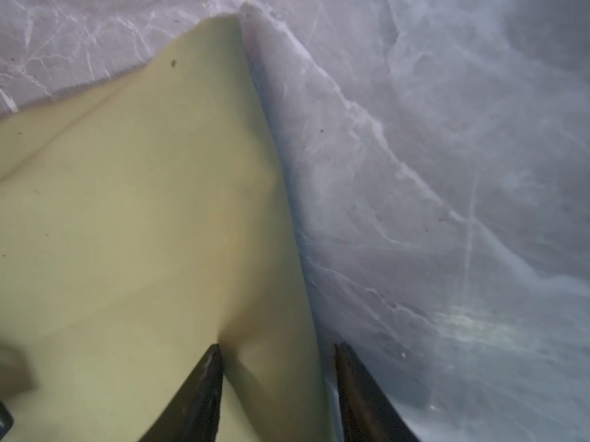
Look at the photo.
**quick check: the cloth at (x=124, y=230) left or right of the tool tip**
left

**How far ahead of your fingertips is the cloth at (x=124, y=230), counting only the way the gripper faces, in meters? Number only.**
0.030

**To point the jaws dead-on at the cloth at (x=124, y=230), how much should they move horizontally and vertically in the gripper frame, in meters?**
left 0.067, then up 0.035

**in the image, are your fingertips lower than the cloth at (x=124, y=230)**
yes

